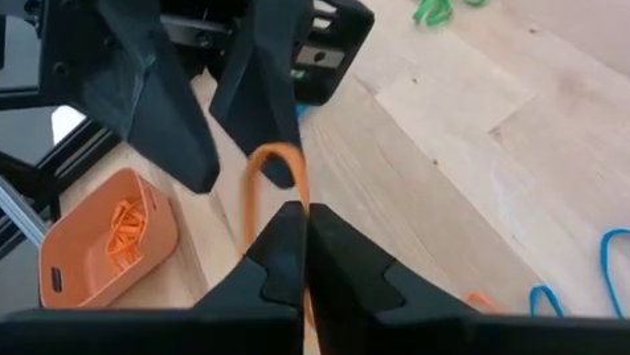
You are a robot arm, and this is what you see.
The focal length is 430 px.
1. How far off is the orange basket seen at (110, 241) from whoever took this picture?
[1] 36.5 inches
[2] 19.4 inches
2
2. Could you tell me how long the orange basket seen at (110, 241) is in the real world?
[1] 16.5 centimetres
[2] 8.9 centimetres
1
